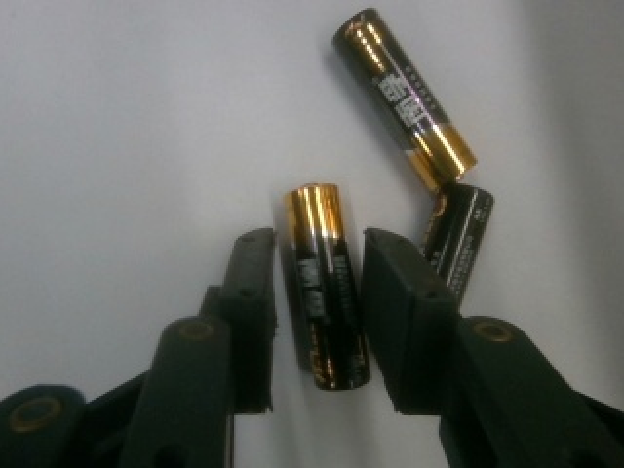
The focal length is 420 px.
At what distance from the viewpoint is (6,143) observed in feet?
0.338

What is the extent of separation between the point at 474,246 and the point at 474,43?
61 mm

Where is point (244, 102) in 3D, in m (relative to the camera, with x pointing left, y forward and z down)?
(0.018, 0.113, -0.035)

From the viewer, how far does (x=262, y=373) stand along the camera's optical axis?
0.073 metres

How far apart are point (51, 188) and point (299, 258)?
2.61 inches

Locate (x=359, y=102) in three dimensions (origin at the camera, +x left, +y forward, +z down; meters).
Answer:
(-0.013, 0.117, -0.036)

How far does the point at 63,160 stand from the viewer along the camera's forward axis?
0.105 meters

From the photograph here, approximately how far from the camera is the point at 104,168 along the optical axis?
0.106 m

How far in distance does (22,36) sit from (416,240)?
0.118 metres

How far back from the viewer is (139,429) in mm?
48

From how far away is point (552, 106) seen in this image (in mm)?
127

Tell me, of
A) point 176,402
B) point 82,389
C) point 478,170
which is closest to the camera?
point 176,402

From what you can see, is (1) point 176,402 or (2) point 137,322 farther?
(2) point 137,322

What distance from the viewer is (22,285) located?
0.101 metres

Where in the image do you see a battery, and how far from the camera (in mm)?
(326, 287), 97 mm

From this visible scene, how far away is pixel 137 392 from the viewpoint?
6.4 centimetres

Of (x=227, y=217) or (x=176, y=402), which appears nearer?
(x=176, y=402)

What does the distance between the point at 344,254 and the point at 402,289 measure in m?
0.031
